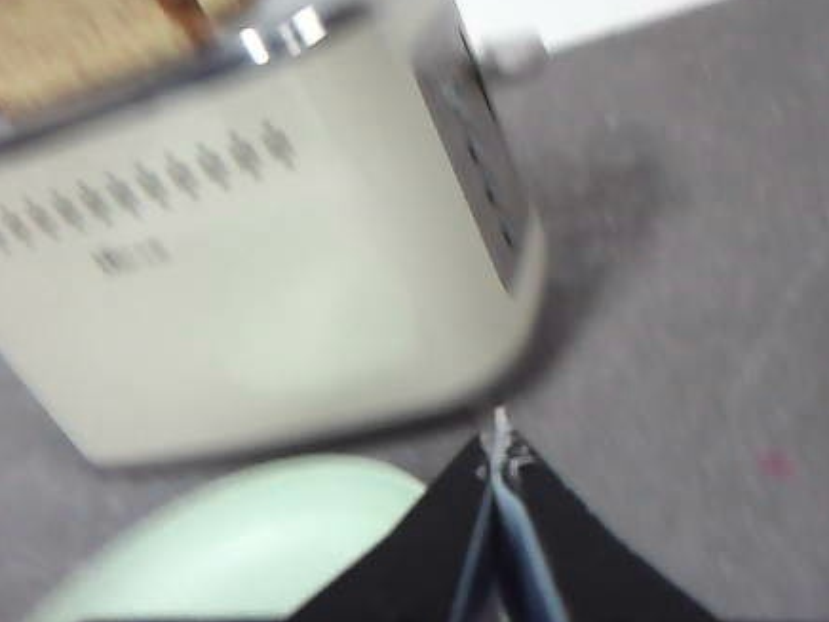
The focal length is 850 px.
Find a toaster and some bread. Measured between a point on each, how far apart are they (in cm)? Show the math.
Toaster: pixel (274, 240), depth ≈ 32.5 cm
Bread: pixel (71, 21), depth ≈ 30.4 cm
Difference in the image plane ≈ 10.1 cm
Depth difference = 32.5 - 30.4 = 2.1 cm
Total distance = √(difference in the image plane² + depth difference²) = √(10.1² + 2.1²) = 10.3 cm
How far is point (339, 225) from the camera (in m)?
0.321
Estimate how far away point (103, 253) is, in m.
0.338
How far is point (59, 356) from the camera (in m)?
0.377
